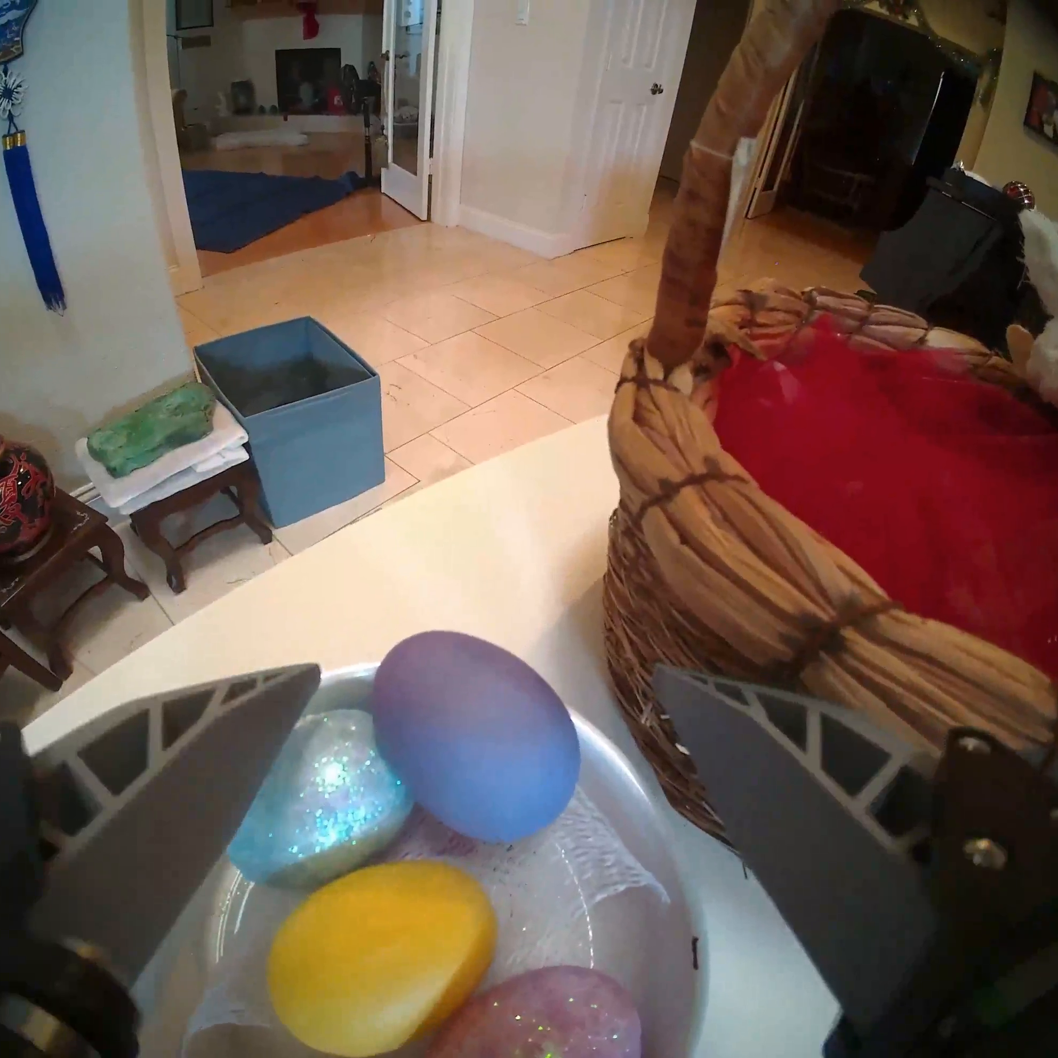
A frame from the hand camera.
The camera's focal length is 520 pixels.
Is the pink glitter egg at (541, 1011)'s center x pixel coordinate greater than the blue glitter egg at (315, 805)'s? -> Yes
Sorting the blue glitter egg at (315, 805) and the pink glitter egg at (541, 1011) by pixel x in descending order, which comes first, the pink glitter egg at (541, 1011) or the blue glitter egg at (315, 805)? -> The pink glitter egg
